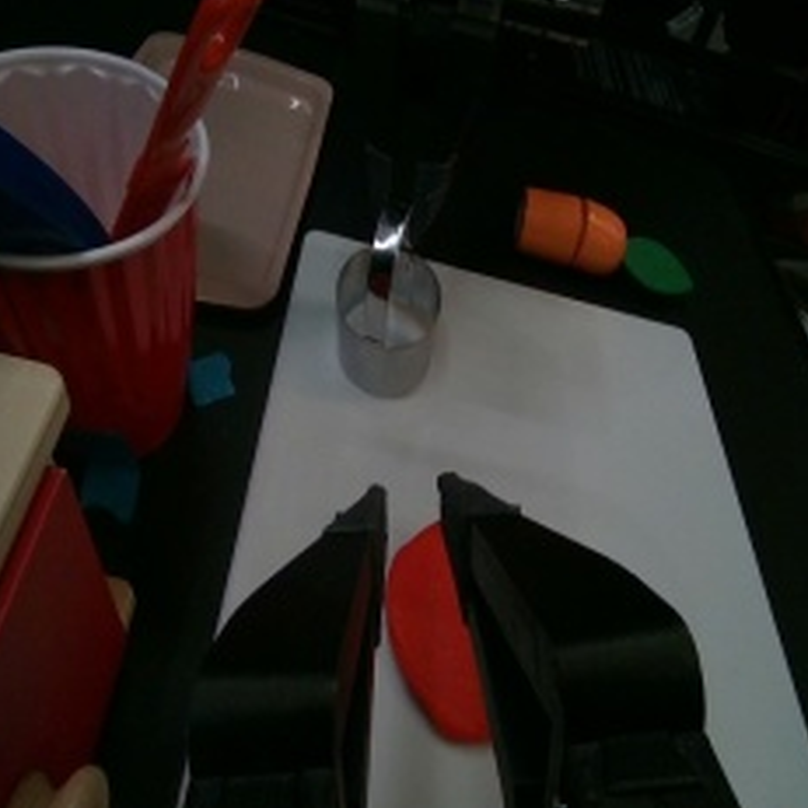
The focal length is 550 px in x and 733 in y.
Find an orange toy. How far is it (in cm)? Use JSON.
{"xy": [575, 225], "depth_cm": 36.3}
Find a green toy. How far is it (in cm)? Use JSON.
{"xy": [662, 267], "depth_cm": 39.1}
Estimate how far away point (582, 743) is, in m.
0.071
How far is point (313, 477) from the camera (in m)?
0.266
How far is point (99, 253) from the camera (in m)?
0.167
